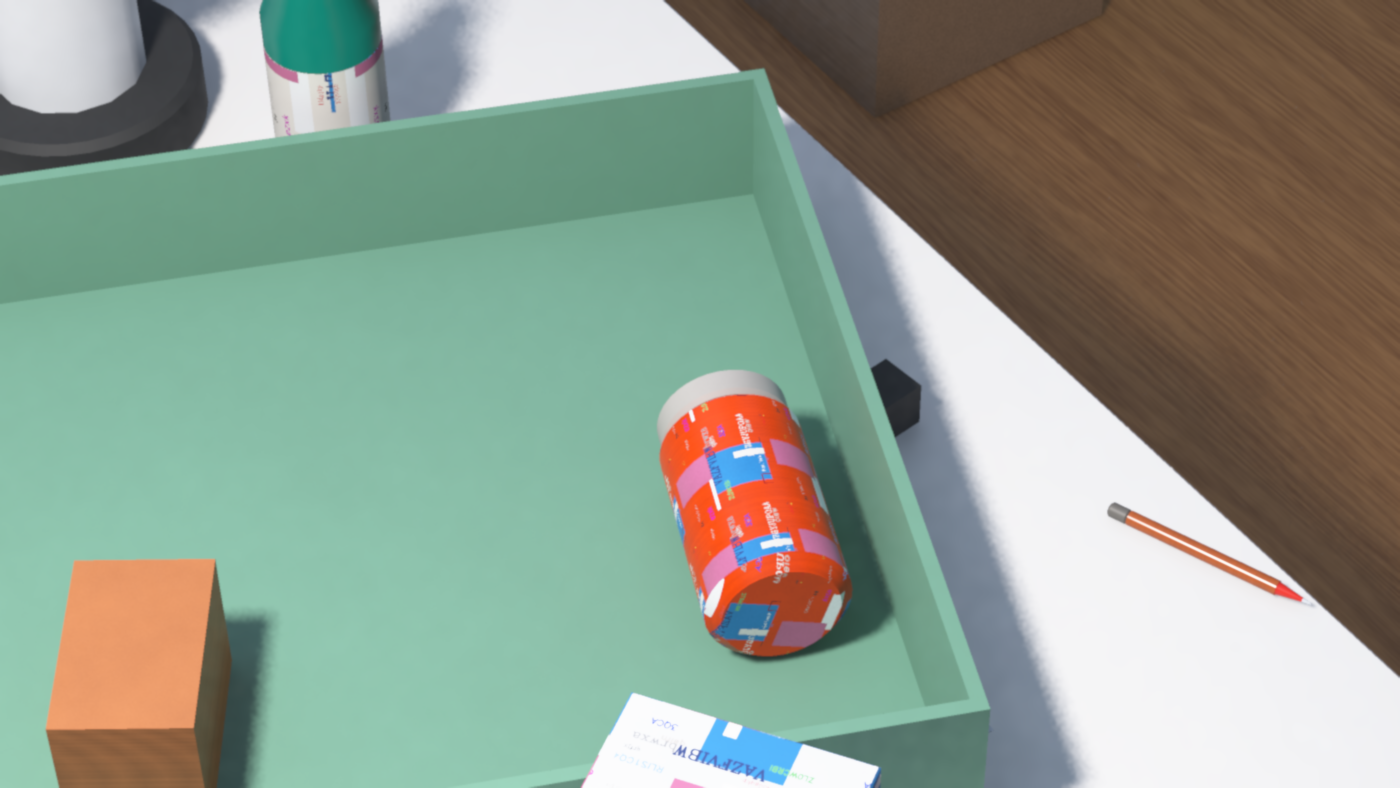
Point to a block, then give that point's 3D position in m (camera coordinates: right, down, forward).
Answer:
(140,676), at (-0.222, 0.112, 1.313)

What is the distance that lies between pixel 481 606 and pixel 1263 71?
4.579ft

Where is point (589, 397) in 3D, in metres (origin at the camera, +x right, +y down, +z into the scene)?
(-0.050, 0.002, 1.512)

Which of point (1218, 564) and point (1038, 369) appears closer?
point (1218, 564)

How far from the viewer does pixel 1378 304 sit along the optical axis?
246.5cm

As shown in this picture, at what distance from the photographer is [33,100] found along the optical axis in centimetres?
160.4

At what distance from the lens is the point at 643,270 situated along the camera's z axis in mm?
1572

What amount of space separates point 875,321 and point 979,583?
0.554 ft

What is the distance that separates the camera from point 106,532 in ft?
4.77

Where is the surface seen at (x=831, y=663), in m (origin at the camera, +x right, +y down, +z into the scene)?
(0.055, 0.114, 1.398)

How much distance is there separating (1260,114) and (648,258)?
115.4 cm

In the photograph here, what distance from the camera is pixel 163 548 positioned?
1.45 metres

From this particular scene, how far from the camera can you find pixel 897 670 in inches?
54.92

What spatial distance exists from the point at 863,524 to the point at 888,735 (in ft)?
0.61

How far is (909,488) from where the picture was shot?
1.37 metres

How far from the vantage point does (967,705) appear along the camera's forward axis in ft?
4.23

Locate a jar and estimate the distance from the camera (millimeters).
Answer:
[751, 515], 1373 millimeters

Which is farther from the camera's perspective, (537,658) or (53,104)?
(53,104)

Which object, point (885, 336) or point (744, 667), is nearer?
point (744, 667)
